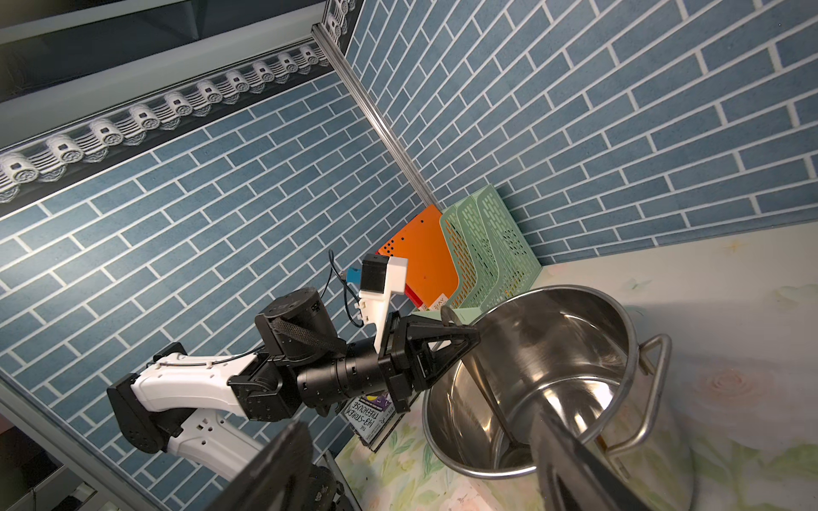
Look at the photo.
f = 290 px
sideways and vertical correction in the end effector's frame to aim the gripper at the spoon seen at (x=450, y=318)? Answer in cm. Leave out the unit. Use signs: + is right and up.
[4.0, -10.9]

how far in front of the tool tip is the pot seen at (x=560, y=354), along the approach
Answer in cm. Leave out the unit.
29.2

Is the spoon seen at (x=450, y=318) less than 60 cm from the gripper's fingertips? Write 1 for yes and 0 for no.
1

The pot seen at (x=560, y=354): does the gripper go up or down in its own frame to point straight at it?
down

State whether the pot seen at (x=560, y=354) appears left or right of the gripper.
right

